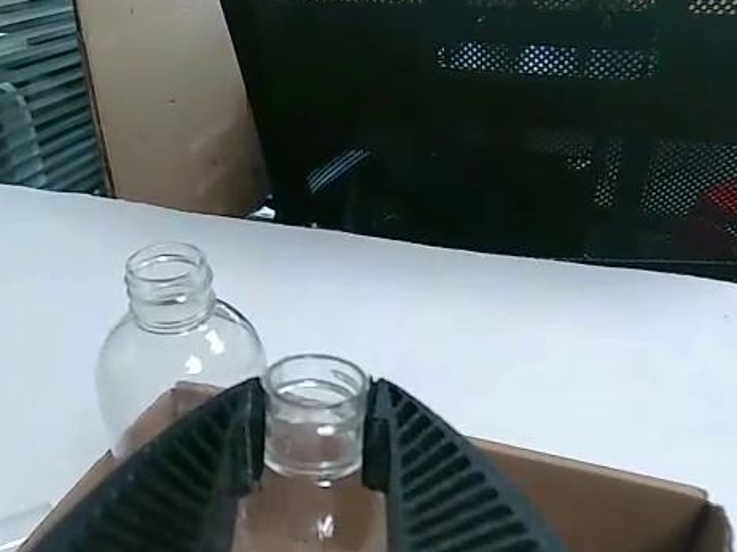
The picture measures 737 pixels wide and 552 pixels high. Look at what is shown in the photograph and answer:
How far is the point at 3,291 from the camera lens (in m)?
0.439

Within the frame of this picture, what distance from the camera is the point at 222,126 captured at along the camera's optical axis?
192.8 centimetres

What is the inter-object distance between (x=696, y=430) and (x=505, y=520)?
263 millimetres

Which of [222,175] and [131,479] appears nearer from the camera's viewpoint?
[131,479]

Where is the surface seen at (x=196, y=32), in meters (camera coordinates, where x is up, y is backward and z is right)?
(0.576, -1.716, -0.408)

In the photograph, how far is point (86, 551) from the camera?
85mm

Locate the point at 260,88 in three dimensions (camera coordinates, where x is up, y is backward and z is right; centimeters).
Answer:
(18.5, -71.3, -10.7)

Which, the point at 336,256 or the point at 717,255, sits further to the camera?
the point at 717,255

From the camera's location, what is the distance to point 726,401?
0.341m

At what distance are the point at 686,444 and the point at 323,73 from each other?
1.556 ft

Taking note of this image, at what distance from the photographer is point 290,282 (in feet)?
1.426

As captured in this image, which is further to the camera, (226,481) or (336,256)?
(336,256)

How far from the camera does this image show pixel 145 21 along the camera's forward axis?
1.530m

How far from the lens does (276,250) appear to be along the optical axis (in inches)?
18.40

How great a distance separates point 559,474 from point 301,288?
9.78 inches

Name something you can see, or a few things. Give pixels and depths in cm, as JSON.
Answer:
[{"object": "bottle", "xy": [317, 433], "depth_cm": 13.2}]

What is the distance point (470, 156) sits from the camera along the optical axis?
684 mm

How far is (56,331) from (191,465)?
334 mm
